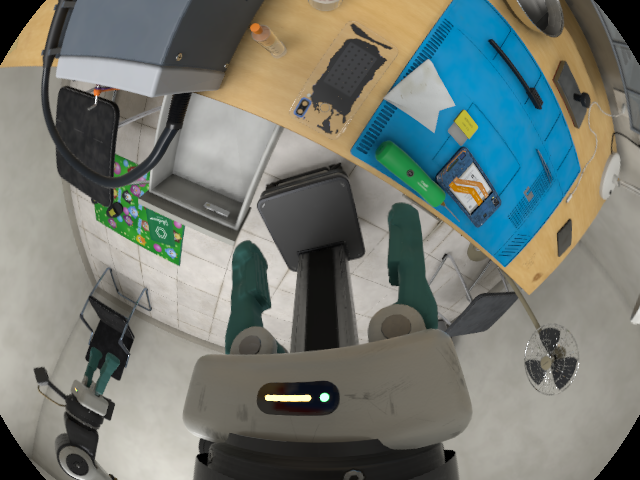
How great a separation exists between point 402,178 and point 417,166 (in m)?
0.027

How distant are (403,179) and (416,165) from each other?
26mm

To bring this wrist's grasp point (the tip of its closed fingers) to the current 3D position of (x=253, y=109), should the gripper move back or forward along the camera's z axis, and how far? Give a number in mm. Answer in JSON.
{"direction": "forward", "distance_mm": 118}

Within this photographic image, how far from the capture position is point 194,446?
1258 mm

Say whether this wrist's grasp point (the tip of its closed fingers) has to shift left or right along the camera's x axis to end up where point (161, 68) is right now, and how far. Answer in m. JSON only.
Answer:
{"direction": "left", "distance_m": 0.120}

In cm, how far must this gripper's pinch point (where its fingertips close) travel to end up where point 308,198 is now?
77.4

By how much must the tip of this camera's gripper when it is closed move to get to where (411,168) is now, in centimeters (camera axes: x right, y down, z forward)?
(11.7, -9.1, 13.4)

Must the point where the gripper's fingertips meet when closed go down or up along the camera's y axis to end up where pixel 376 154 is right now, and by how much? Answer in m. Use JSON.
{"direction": "up", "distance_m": 0.108}

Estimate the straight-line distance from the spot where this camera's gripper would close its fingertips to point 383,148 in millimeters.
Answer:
187

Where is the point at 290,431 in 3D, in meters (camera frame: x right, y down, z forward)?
(-0.006, 0.039, 0.032)

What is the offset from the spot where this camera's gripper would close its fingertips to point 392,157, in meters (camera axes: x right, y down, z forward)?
(0.088, -0.100, 0.125)

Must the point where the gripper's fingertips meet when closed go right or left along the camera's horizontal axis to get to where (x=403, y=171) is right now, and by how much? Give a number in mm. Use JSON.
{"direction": "right", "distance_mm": 106}

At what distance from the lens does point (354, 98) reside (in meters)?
0.234

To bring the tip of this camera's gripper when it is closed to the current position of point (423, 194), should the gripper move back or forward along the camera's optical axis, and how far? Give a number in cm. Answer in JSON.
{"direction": "forward", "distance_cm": 16.1}

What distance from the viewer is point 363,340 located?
2.138 m

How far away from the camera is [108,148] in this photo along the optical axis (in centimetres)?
48.4

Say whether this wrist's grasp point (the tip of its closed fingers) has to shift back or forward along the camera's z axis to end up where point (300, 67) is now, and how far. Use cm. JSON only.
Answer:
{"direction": "forward", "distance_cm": 8.7}

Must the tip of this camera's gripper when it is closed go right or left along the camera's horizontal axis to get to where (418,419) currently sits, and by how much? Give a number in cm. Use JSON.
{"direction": "right", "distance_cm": 1.7}

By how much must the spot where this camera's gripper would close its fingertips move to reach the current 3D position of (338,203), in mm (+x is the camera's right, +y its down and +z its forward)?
(74, -148, 769)

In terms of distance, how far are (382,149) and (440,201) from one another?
0.119 metres
